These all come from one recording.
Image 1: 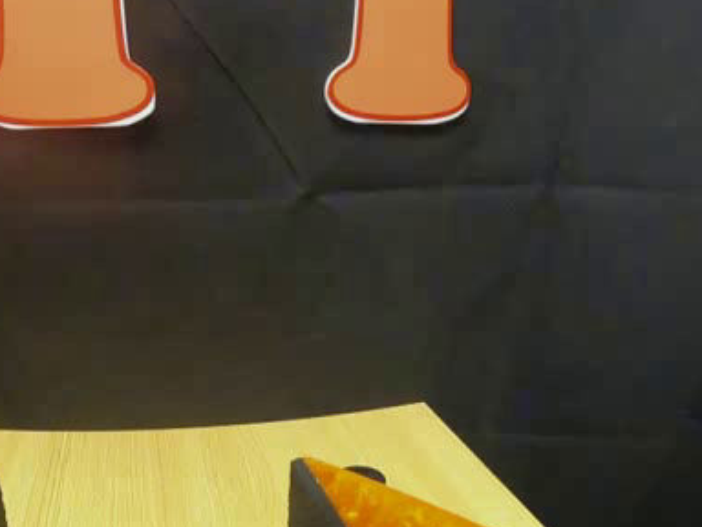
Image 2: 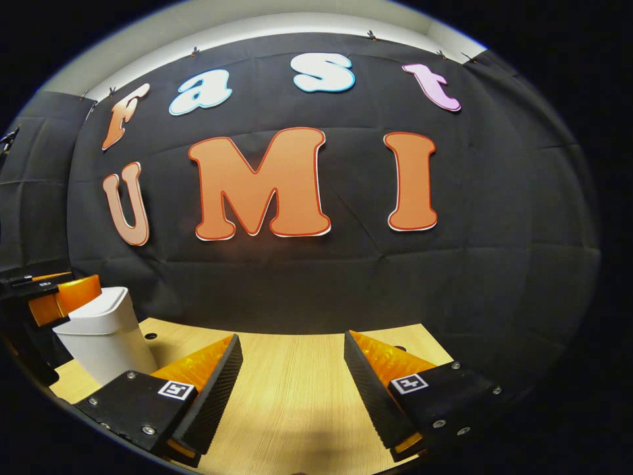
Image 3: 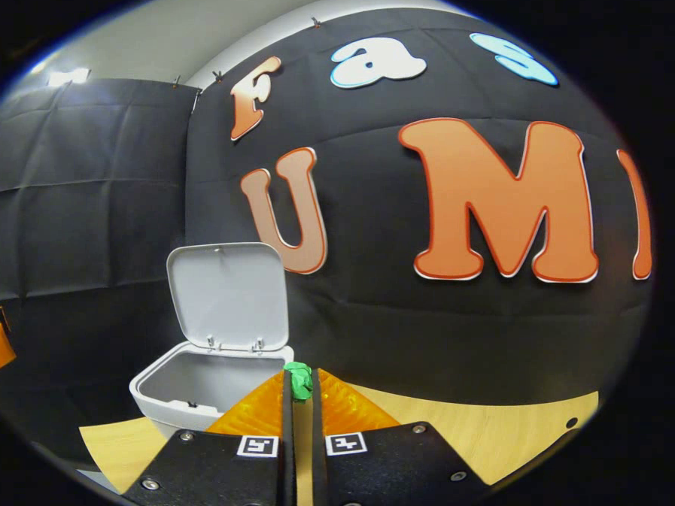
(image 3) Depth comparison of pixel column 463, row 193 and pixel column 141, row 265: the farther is pixel column 141, row 265.
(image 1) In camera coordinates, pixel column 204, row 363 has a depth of 591 millimetres.
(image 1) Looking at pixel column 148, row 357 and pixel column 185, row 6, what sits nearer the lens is pixel column 185, row 6.
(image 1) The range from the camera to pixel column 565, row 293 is 763 millimetres.
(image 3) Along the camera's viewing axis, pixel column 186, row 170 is 775 millimetres out.
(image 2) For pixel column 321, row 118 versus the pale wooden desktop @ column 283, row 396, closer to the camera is the pale wooden desktop @ column 283, row 396.
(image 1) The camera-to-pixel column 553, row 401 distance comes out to 828 millimetres.
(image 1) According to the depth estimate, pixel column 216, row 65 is 472 millimetres from the camera.
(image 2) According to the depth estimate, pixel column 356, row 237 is 555 millimetres from the camera.
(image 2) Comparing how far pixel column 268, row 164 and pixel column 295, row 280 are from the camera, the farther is pixel column 295, row 280.
